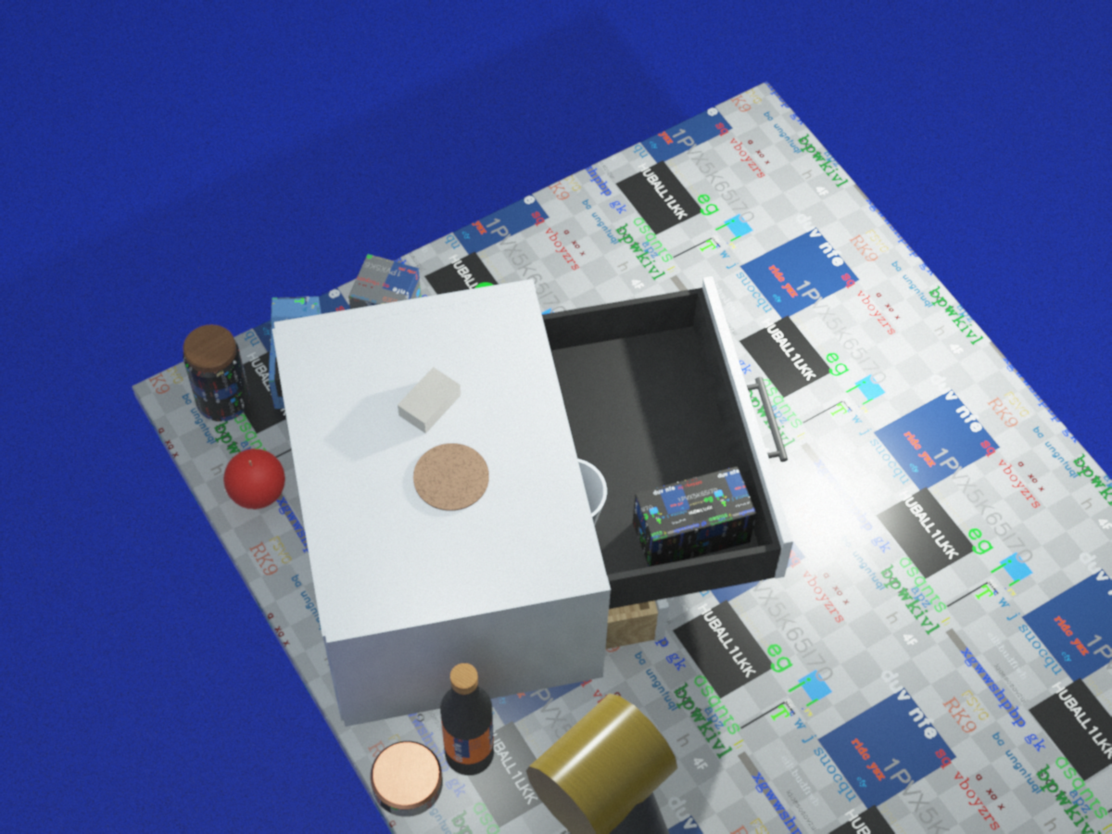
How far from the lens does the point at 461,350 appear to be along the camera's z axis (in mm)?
2339

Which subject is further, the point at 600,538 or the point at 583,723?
the point at 600,538

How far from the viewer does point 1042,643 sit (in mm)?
2420

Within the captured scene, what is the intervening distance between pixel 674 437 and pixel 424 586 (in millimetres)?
409

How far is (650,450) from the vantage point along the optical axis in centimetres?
239.9

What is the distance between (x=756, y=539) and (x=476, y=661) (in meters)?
0.37

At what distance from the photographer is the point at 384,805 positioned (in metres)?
2.28

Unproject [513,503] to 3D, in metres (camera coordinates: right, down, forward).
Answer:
(-0.049, 0.100, 2.232)

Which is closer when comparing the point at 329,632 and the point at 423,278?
the point at 329,632

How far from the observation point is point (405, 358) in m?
2.33

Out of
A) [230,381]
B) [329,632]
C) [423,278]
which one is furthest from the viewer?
[423,278]

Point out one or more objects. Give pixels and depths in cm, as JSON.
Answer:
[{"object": "box", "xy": [693, 517], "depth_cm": 226.7}, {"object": "bottle", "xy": [467, 723], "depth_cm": 219.3}]

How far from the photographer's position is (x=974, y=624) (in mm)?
2432

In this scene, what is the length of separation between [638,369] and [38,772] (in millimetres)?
1396

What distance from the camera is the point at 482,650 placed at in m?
2.25

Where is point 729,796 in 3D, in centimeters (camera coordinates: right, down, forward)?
(20.7, 45.3, 231.2)

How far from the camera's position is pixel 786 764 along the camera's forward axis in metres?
2.33

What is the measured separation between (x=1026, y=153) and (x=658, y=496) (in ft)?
6.40
